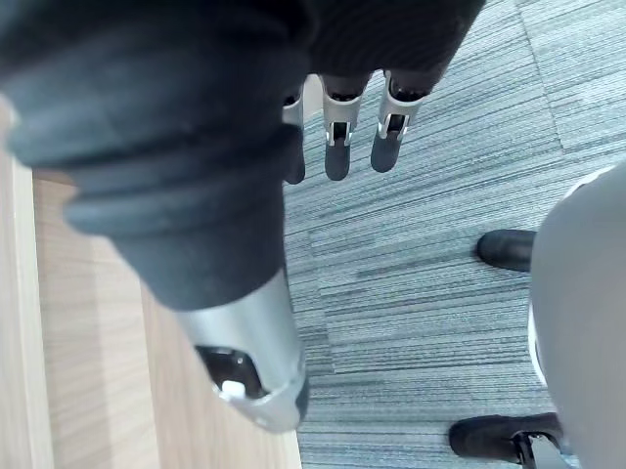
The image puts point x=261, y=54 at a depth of 4.6 cm.
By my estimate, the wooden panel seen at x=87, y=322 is 65.5 cm from the camera.
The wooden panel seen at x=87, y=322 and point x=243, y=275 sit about 77.7 cm from each other.
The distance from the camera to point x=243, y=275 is 5.5 cm.
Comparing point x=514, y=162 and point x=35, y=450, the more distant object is point x=514, y=162.
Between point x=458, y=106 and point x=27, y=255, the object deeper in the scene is point x=458, y=106.
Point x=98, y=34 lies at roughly 3.6 cm from the camera.
